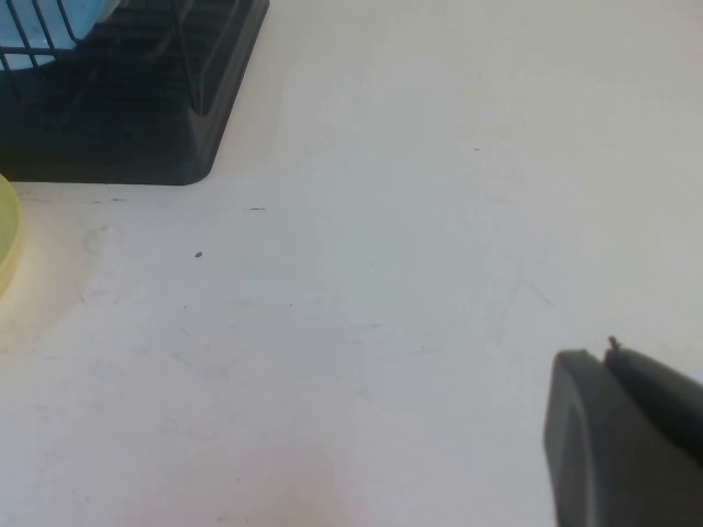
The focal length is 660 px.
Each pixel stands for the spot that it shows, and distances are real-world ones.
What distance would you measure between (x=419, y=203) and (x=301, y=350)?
0.417 ft

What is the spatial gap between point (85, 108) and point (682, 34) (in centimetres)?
47.1

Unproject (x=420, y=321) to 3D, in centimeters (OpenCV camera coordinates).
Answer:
(3.6, 2.3, 30.6)

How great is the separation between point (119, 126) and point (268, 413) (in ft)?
0.676

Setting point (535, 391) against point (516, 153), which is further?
point (516, 153)

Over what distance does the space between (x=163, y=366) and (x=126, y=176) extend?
0.484 ft

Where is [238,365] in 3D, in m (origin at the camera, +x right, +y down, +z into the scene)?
(-0.045, 0.041, 0.287)

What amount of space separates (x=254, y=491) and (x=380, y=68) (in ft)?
1.184

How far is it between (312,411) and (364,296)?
0.233 ft

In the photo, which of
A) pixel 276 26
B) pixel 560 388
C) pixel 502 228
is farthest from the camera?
pixel 276 26

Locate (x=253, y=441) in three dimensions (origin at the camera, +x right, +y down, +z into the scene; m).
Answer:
(-0.035, 0.066, 0.258)

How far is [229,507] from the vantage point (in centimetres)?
23.7

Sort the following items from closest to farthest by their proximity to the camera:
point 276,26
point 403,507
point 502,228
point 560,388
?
point 560,388
point 403,507
point 502,228
point 276,26

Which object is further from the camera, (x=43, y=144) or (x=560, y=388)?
(x=43, y=144)

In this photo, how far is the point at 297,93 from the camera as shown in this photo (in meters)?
0.480

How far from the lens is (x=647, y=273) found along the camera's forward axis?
329 millimetres

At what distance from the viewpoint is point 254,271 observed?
33.4 cm

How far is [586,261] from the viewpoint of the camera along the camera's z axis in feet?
1.105

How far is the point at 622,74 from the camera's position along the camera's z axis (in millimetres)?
496

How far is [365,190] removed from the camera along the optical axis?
38.7 centimetres

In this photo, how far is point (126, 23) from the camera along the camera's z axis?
1.525 ft

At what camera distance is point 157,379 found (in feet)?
0.927

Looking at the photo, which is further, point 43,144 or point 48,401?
point 43,144
